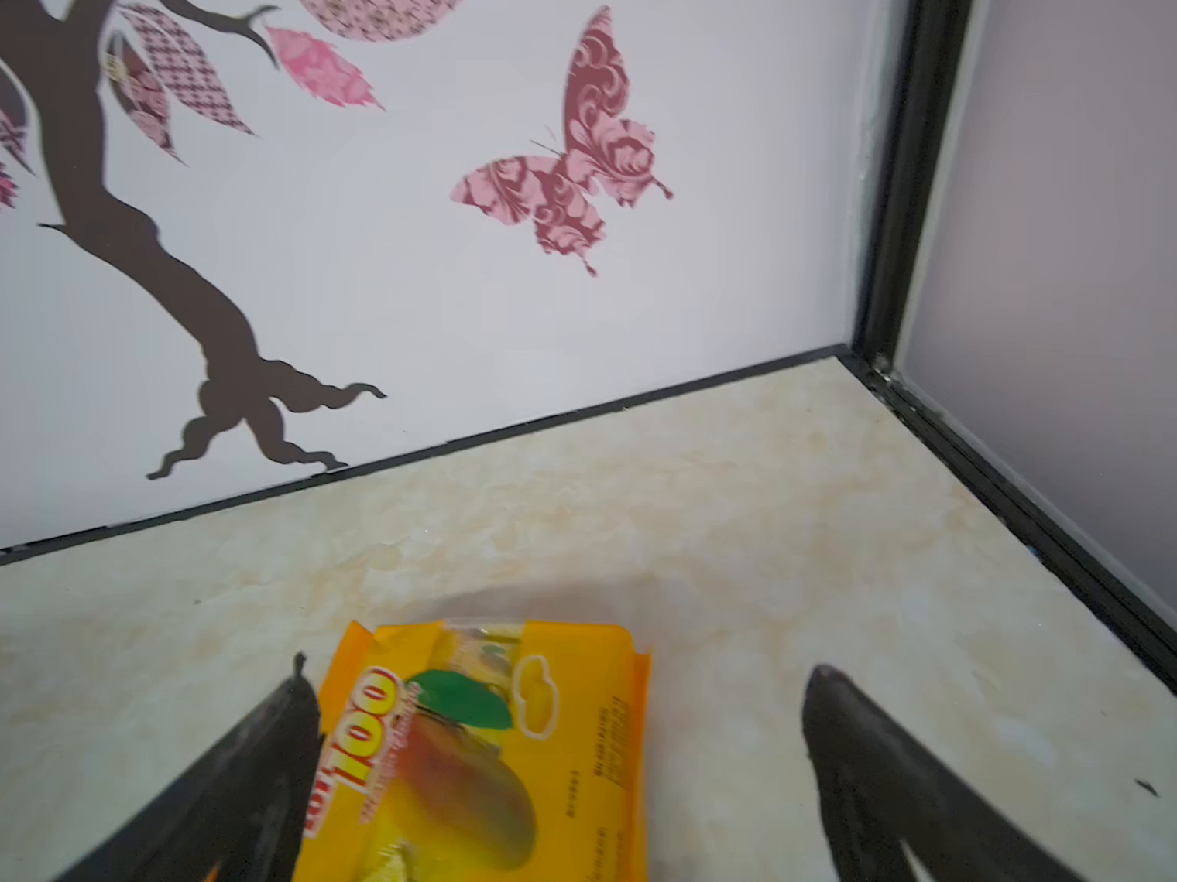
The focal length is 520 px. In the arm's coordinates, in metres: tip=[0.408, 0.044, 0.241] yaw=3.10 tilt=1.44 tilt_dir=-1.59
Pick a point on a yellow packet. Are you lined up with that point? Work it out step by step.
Yellow packet: pixel (480, 757)
Spot straight below the gripper: below the picture
Offset right in the picture ≈ -0.069 m
Offset up in the picture ≈ 0.062 m
Picture right, in the arm's axes = (cos(yaw), sin(yaw)) = (cos(3.10), sin(3.10)) = (-0.999, 0.042)
Picture up, in the arm's axes = (-sin(yaw), cos(yaw)) = (-0.042, -0.999)
Move = offset right · picture right + offset up · picture up = -0.069 · (-0.999, 0.042) + 0.062 · (-0.042, -0.999) = (0.066, -0.065) m
Target = tip + move = (0.408, 0.044) + (0.066, -0.065) = (0.474, -0.021) m
Length of the move = √(0.066² + (-0.065)²) = 0.093 m
Lined up (within 0.02 m)? 0.093 ≥ 0.02, so no
